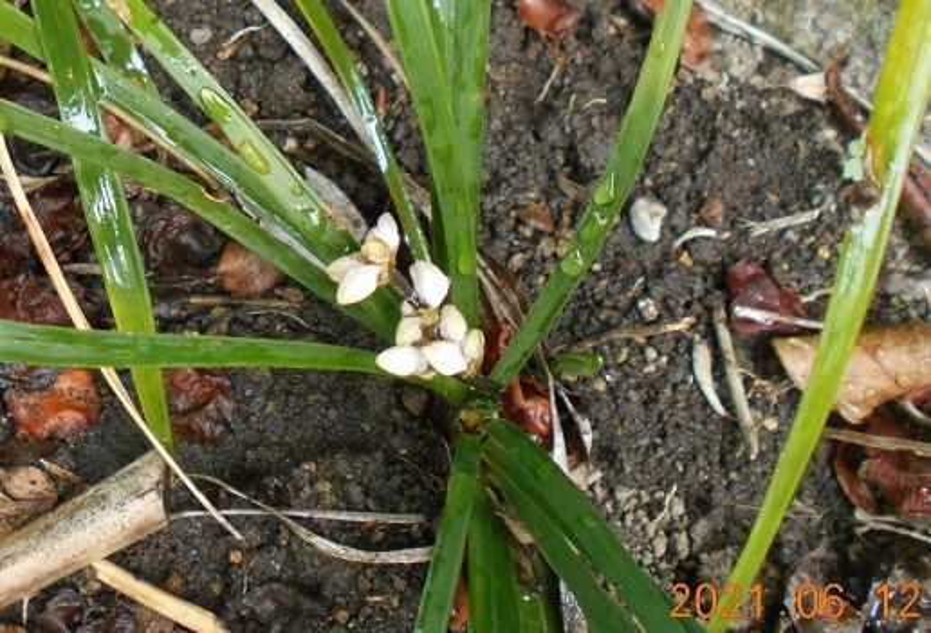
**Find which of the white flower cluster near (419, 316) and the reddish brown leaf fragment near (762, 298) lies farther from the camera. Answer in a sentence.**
Between the white flower cluster near (419, 316) and the reddish brown leaf fragment near (762, 298), the one lying at greater depth is the reddish brown leaf fragment.

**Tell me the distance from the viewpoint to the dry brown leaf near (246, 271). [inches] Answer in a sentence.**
In this image, the depth of the dry brown leaf near (246, 271) is roughly 12.1 inches.

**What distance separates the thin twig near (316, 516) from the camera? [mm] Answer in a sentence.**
The depth of the thin twig near (316, 516) is 295 millimetres.

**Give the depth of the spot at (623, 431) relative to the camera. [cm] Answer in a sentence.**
The camera sees the spot at (623, 431) at a depth of 31.0 centimetres.

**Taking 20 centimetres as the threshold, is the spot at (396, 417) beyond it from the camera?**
yes

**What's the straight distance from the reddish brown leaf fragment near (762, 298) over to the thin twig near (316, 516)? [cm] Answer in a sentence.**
distance from the reddish brown leaf fragment near (762, 298) to the thin twig near (316, 516) is roughly 9.6 centimetres

